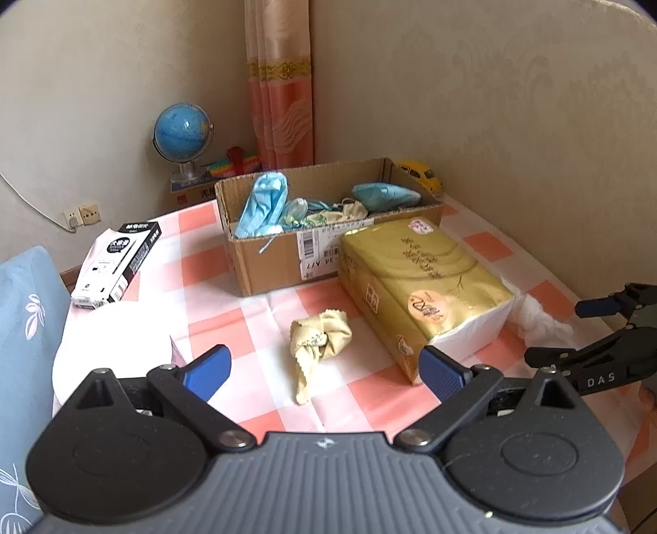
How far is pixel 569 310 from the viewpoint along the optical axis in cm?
26.4

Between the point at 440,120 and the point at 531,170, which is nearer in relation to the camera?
the point at 531,170

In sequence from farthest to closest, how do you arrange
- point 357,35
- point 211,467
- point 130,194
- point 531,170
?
point 130,194 → point 357,35 → point 531,170 → point 211,467

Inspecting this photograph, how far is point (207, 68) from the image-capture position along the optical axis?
0.90 meters

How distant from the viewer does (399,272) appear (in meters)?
0.23

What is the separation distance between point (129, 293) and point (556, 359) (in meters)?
0.42

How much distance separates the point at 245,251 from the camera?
253mm

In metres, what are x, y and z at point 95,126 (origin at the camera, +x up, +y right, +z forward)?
(0.567, -0.873, 0.812)

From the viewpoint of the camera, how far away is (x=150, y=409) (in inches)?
3.28

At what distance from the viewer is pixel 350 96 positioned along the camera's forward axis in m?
0.64

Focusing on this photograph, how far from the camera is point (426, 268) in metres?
0.23

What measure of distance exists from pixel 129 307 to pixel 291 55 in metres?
0.79

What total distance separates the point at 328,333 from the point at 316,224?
0.15m

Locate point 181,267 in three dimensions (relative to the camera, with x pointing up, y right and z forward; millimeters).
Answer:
(10, -169, 335)

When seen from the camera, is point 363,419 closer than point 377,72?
Yes

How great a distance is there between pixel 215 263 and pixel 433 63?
450 millimetres

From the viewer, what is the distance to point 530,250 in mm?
350

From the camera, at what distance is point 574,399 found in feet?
0.20

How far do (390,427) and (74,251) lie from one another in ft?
4.80

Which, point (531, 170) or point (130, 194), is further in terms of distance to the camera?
point (130, 194)

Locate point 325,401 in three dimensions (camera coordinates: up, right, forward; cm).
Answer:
(-9.2, 0.1, 21.2)

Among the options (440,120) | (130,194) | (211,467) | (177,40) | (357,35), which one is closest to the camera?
(211,467)

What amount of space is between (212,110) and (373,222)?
1.06 metres
